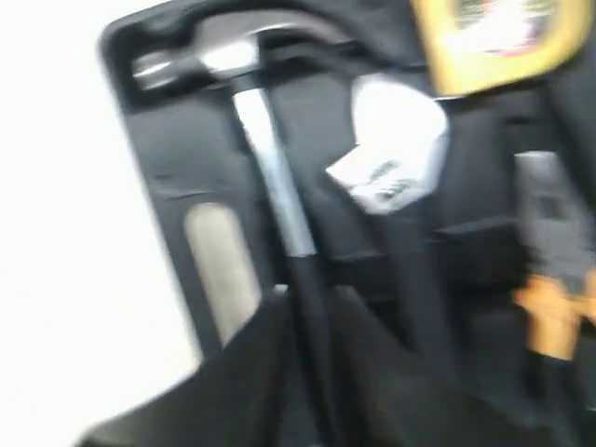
The point at [513, 33] lies at roughly 6.9in from the camera.
Of the two, the point at [435, 302] and the point at [350, 372], the one nearest the camera is the point at [350, 372].
Measured from the camera, the point at [175, 275] is 8.7in away.
The depth of the point at [187, 178] is 8.3in.
The z-distance from the camera to the point at [437, 351] is 8.1in.
